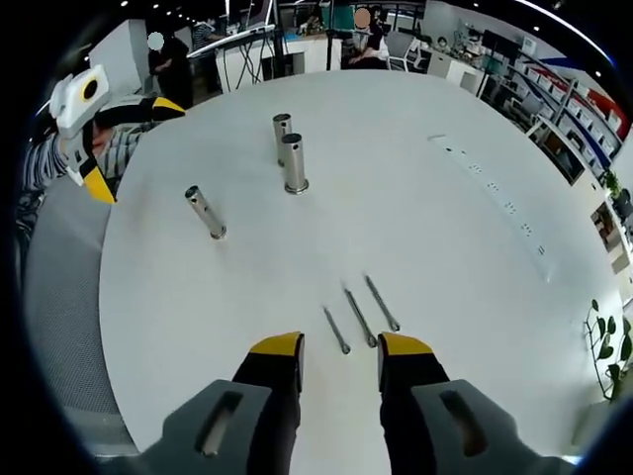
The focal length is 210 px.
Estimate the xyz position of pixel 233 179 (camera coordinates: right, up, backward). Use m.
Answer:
(-0.120, 0.079, -0.235)

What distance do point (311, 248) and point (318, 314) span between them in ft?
0.197

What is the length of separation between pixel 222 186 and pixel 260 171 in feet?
0.172

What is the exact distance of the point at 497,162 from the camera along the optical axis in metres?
0.293

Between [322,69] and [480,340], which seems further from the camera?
[322,69]

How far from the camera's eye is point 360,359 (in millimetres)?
144

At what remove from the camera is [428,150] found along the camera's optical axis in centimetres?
28.0

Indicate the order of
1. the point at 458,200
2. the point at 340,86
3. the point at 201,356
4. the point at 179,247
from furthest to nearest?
the point at 340,86, the point at 458,200, the point at 179,247, the point at 201,356

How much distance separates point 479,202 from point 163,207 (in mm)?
430

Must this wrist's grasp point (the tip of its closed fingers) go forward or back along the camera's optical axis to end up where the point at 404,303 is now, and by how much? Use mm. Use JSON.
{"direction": "forward", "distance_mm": 42}

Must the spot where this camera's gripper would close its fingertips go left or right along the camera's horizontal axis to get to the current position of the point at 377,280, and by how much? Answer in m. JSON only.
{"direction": "right", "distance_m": 0.038}

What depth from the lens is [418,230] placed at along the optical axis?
0.671 feet

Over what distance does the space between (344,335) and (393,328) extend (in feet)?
0.133

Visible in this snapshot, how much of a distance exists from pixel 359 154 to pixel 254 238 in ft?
0.570

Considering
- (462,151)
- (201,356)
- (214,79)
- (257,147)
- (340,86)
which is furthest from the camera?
(214,79)

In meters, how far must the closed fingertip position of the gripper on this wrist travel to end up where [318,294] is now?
0.050

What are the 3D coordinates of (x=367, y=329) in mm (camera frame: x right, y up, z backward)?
(30, -69, -156)

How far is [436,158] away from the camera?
271 millimetres

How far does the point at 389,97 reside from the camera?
0.386 meters

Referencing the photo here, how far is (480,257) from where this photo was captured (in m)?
0.190

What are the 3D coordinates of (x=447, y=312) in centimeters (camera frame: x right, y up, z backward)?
(10.8, -6.4, -16.2)

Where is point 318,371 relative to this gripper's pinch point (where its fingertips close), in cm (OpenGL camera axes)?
(-1.2, -3.8, -1.4)

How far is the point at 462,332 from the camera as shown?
0.152m

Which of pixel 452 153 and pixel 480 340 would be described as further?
pixel 452 153

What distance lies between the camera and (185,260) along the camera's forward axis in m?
0.179

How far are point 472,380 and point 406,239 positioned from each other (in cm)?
15.8

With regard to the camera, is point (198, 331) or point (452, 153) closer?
point (198, 331)
